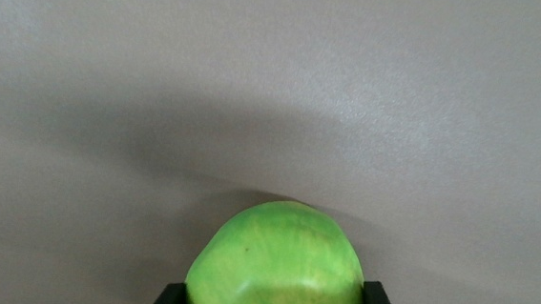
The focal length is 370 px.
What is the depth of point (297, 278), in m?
0.130
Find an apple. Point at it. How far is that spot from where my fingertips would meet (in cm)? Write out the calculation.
Where the fingertips would meet: pixel (274, 294), depth ≈ 16.4 cm
Apple: pixel (274, 283), depth ≈ 12.9 cm
Forward = object depth − fingertip depth = 12.9 − 16.4 = -3.5 cm
Right of the fingertips ≈ 0.2 cm
Down from the fingertips ≈ -1.7 cm
Straight-line distance = √(forward² + right² + down²) = √((-3.5)² + 0.2² + (-1.7)²) = 3.9 cm
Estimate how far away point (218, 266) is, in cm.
13.5
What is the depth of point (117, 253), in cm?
19.2
